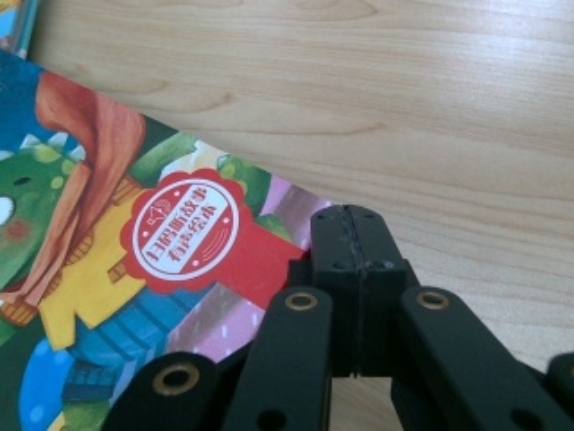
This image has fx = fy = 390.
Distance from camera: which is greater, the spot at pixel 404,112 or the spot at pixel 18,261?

the spot at pixel 404,112

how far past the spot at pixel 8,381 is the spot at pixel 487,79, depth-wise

around 1.8 inches

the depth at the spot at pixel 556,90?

around 5.4 inches

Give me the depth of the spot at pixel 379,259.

around 3.0 inches

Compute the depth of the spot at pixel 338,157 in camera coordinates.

around 5.7 inches

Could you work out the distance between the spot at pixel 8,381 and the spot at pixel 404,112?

around 5.8 inches

